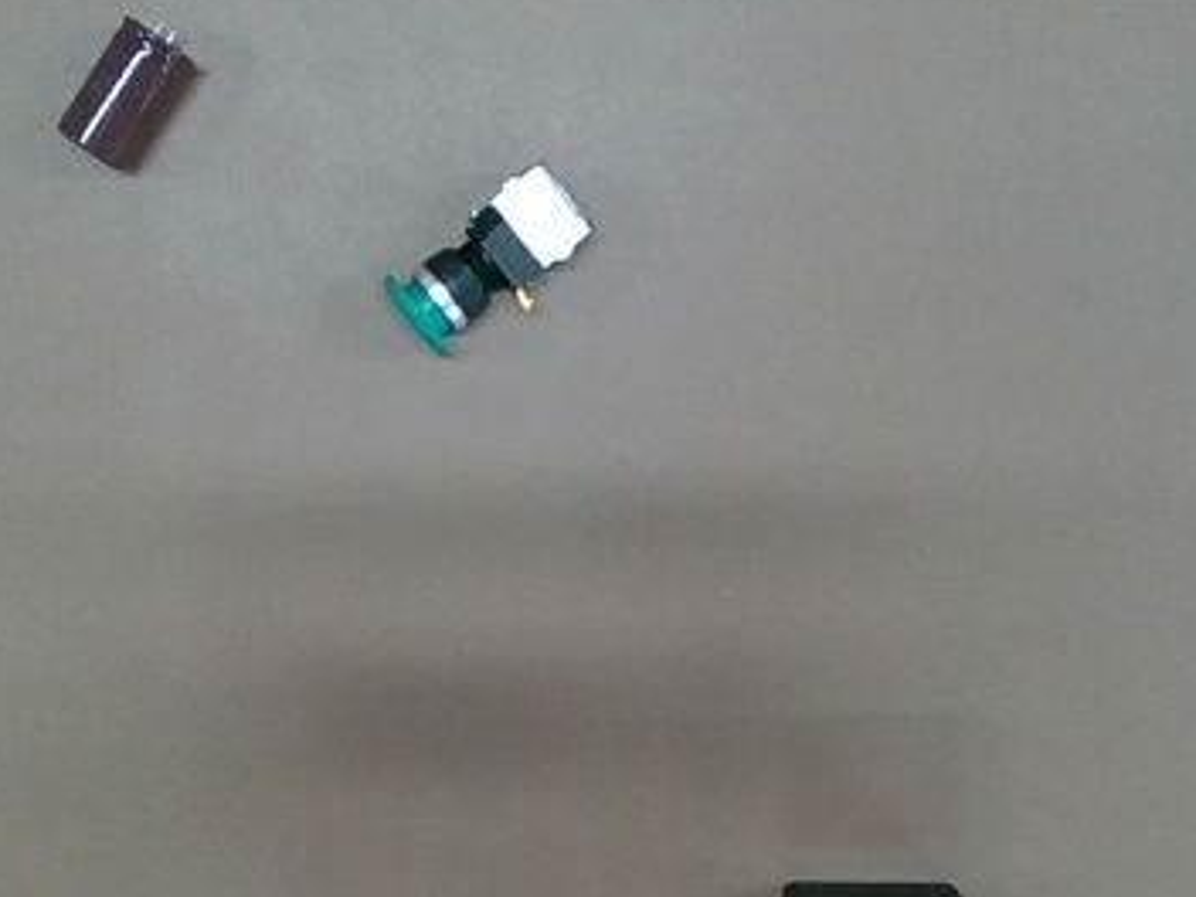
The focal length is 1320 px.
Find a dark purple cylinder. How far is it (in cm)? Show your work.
Pixel: (134, 90)
Endpoints: (90, 155), (169, 32)
Span in pixels = √((169 − 90)² + (155 − 32)²) = 146 px
Physical span ≈ 5.5 cm
Distance from the camera = focal length × physical span ÷ span in pixels = 1320 × 5.5 ÷ 146 = 49.7 cm
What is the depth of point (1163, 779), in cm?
55.9
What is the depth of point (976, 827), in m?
0.562
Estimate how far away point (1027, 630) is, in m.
0.549
